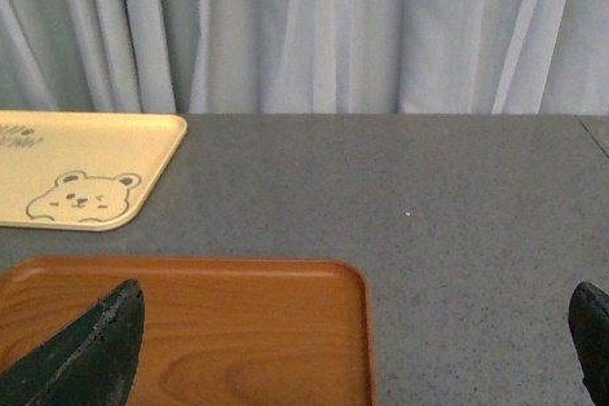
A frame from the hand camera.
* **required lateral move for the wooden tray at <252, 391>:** Left.
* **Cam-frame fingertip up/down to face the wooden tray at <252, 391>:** Down.
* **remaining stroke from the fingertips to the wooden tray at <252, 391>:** 153 mm.
